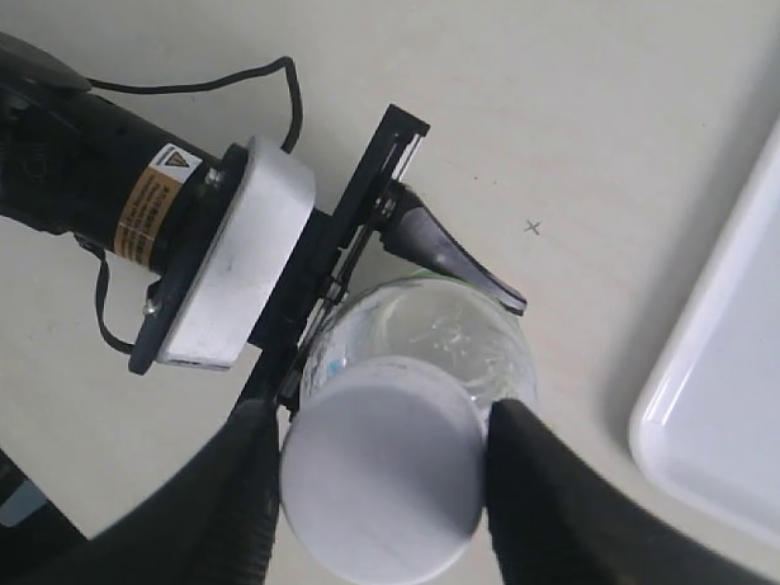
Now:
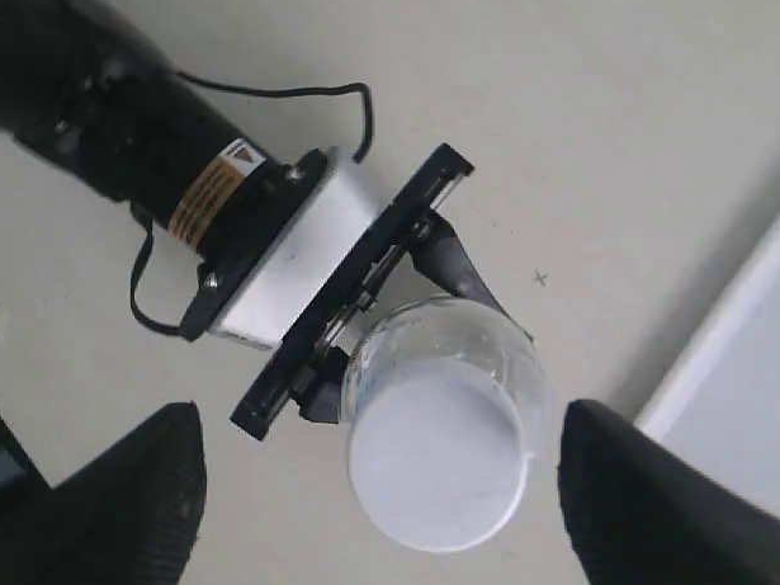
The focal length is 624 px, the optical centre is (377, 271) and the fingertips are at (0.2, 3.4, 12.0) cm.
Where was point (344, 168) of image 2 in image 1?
[266, 159]
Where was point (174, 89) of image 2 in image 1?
[85, 107]
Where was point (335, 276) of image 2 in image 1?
[284, 277]
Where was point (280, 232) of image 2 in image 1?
[211, 244]
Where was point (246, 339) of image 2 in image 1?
[199, 363]
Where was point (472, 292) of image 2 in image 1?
[450, 262]
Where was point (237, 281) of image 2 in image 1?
[176, 303]
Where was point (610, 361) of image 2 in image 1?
[620, 303]
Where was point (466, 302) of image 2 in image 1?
[430, 285]
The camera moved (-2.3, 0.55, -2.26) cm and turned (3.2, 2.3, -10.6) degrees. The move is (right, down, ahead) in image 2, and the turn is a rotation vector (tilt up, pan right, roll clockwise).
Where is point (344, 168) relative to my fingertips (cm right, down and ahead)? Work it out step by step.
Same point in image 1: (266, 159)
Lens distortion: small
Without the rotation = (266, 159) rotated by (-3.2, -2.3, 10.6) degrees = (261, 173)
Parallax in x = 261 - 344 = -83 px
Pixels from centre = 261 - 377 = -116 px
Depth = (focal length * move right - pixels from centre * move ahead) / parallax = (624 * (-2.3) - (-116) * (-2.26)) / (-83) = (-1435.2 - 262.16) / (-83) = -1697.36 / (-83) = 20.5 cm
Right of the camera = (x - centre x) * depth / focal length = (344 - 377) * 20.5 / 624 = -1.1 cm
Down from the camera = (y - centre y) * depth / focal length = (168 - 271) * 20.5 / 624 = -3.4 cm
From the fingertips = (right, down, depth) - fingertips = (-1.1, -3.4, 20.5) - (0.2, 3.4, 12.0) = (-1.3, -6.8, 8.5) cm
Between the fingers? no
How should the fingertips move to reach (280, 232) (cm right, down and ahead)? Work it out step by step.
Same point in image 1: (211, 244)
Lens distortion: small
Without the rotation = (211, 244) rotated by (-3.2, -2.3, 10.6) degrees = (189, 246)
Parallax in x = 189 - 280 = -91 px
Pixels from centre = 189 - 377 = -188 px
Depth = (focal length * move right - pixels from centre * move ahead) / parallax = (624 * (-2.3) - (-188) * (-2.26)) / (-91) = (-1435.2 - 424.88) / (-91) = -1860.08 / (-91) = 20.4 cm
Right of the camera = (x - centre x) * depth / focal length = (280 - 377) * 20.4 / 624 = -3.2 cm
Down from the camera = (y - centre y) * depth / focal length = (232 - 271) * 20.4 / 624 = -1.3 cm
From the fingertips = (right, down, depth) - fingertips = (-3.2, -1.3, 20.4) - (0.2, 3.4, 12.0) = (-3.4, -4.7, 8.4) cm
Between the fingers? no
